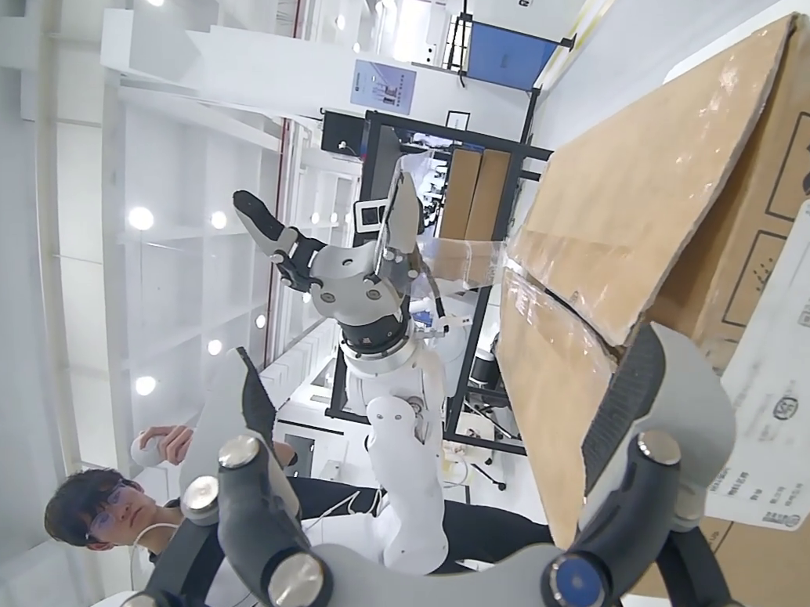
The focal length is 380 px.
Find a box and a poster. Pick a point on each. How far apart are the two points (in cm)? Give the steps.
Box: pixel (667, 215), depth ~ 15.0 cm
Poster: pixel (381, 86), depth ~ 338.6 cm
Offset in the image plane ~ 210.8 cm
Depth offset = 338.6 - 15.0 = 323.6 cm
Total distance = sqrt(offset in the image plane**2 + depth offset**2) = sqrt(210.8**2 + 323.6**2) = 386.2 cm
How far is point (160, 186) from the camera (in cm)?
378.1
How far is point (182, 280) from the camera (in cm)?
414.5
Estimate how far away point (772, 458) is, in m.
0.15
